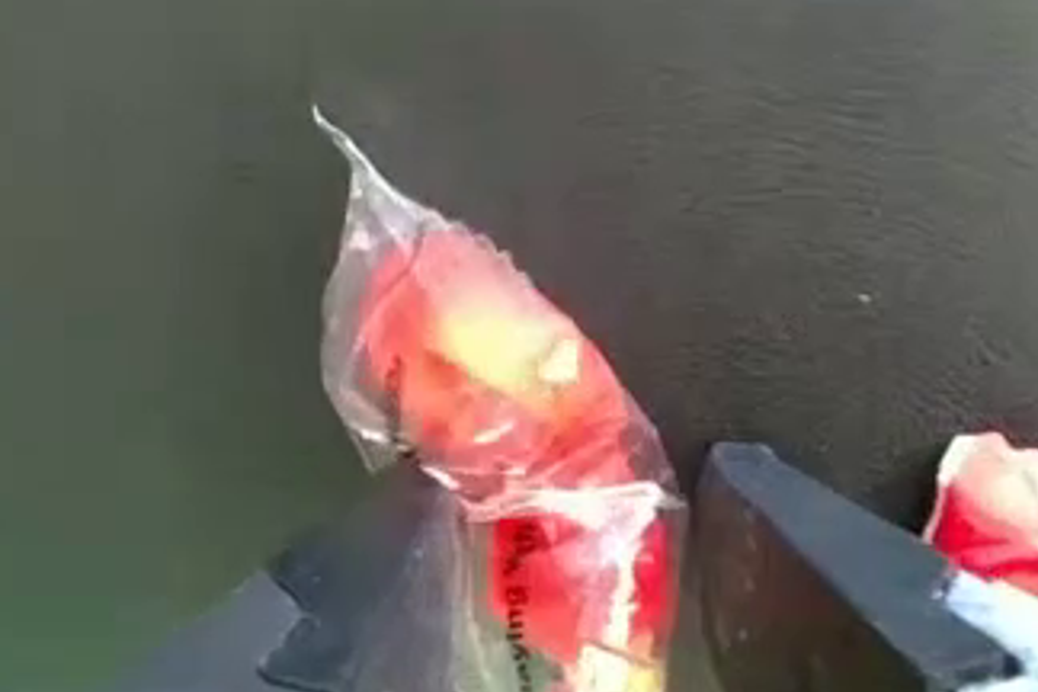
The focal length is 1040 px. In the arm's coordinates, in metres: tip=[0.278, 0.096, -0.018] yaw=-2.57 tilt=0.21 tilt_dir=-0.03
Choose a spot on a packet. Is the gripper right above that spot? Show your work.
Packet: pixel (469, 382)
Where the gripper would land: (596, 476)
Offset right in the image ≈ -0.011 m
Offset up in the image ≈ 0.015 m
Image right, in the arm's axes = (cos(yaw), sin(yaw)) = (cos(-2.57), sin(-2.57)) = (-0.841, -0.541)
Image up, in the arm's axes = (-sin(yaw), cos(yaw)) = (0.541, -0.841)
Move = offset right × image right + offset up × image up = -0.011 × (-0.841, -0.541) + 0.015 × (0.541, -0.841) = (0.017, -0.007) m
New position = tip + move = (0.278, 0.096) + (0.017, -0.007) = (0.295, 0.089) m
Distance to move = √(0.017² + (-0.007)²) = 0.018 m
Lined up (within 0.02 m)? 0.018 < 0.02, so yes
